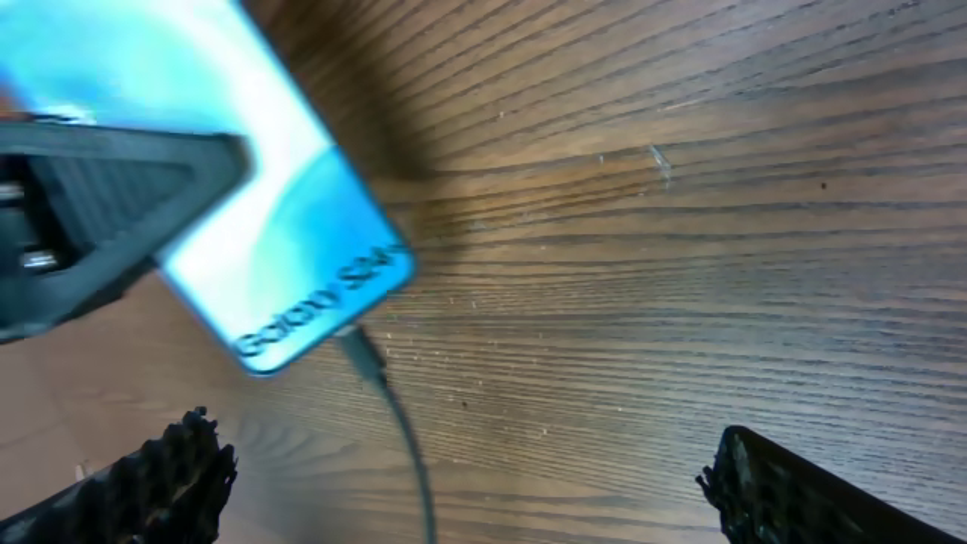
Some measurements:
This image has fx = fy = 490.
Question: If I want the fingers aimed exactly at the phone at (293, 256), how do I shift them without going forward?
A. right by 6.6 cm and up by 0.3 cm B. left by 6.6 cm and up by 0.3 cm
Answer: B.

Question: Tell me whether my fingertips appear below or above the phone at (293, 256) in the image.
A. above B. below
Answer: B.

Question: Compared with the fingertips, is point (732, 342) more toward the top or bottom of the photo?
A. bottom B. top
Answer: B.

